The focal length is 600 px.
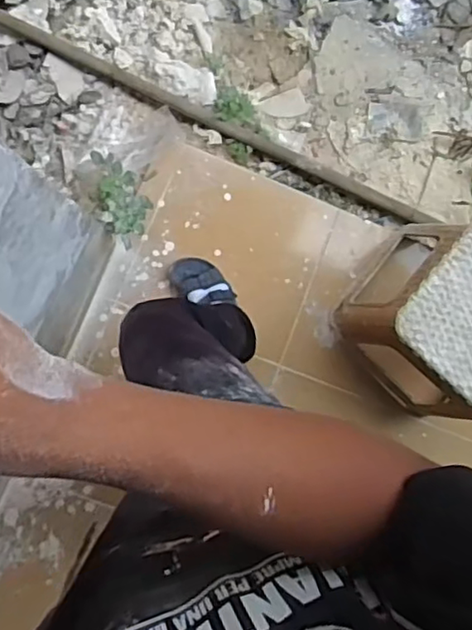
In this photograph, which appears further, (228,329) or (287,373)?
(287,373)

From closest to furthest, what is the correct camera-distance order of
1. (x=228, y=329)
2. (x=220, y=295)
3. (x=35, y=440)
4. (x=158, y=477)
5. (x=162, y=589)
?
(x=35, y=440), (x=158, y=477), (x=162, y=589), (x=228, y=329), (x=220, y=295)

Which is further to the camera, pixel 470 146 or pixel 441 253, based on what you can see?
pixel 470 146

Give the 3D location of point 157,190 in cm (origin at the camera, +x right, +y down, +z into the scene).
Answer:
(-17.5, -28.4, 136.0)

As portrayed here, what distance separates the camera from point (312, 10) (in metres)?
1.396

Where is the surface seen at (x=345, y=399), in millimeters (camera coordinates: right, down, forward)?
(244, 177, 1366)

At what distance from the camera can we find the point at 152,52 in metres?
1.394

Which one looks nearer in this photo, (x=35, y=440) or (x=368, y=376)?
(x=35, y=440)

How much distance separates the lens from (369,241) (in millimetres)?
1384

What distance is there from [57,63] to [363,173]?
0.776 m

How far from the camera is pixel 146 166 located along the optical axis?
1352 mm

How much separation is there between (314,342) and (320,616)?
1.068m

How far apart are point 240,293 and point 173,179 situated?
0.301 metres

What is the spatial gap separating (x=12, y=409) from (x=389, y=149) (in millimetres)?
1318

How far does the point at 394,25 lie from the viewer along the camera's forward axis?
1390mm

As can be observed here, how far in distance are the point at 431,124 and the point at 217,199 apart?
0.564 meters

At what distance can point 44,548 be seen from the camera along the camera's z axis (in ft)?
4.458

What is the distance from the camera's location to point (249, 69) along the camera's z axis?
4.690 ft

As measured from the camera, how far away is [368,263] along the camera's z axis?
1387 millimetres

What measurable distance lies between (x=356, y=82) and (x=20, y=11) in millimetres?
830

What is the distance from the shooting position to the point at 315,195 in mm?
1434

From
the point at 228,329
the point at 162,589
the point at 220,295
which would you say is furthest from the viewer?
the point at 220,295

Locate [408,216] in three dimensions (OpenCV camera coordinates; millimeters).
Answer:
(416, -237, 1407)
